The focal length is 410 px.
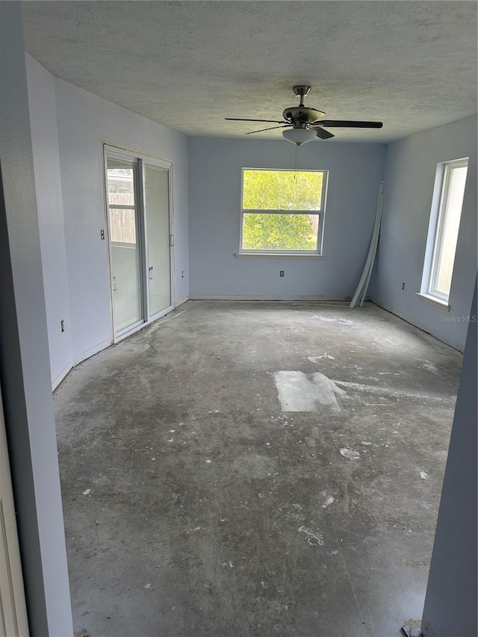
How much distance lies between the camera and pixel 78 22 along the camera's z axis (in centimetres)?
219

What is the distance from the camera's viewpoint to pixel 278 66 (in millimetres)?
2840

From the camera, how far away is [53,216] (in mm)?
3297

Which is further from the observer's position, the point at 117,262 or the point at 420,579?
the point at 117,262

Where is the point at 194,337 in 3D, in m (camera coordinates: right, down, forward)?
(-0.53, 0.22, 4.82)

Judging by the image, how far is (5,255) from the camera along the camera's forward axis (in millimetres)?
882

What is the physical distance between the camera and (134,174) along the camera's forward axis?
4.65m

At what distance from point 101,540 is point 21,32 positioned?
6.27 ft

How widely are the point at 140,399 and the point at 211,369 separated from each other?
2.76ft

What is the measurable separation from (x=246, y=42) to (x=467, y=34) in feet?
4.05

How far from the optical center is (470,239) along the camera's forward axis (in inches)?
168

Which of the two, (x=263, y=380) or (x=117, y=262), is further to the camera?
(x=117, y=262)

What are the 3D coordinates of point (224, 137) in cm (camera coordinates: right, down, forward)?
(-22, -270, 606)

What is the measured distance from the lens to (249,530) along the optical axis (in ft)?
6.32

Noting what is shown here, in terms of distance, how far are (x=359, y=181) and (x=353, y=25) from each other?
4456 mm

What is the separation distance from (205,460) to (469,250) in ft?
11.7

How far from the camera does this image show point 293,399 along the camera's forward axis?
129 inches

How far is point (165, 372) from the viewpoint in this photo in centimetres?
377

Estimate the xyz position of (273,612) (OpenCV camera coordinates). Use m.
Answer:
(0.13, 1.12, 1.54)

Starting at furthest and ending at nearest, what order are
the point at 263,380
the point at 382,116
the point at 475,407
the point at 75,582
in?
the point at 382,116 → the point at 263,380 → the point at 75,582 → the point at 475,407

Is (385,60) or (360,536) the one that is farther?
(385,60)

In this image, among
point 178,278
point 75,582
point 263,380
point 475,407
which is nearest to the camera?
point 475,407

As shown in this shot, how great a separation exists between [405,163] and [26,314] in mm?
5907
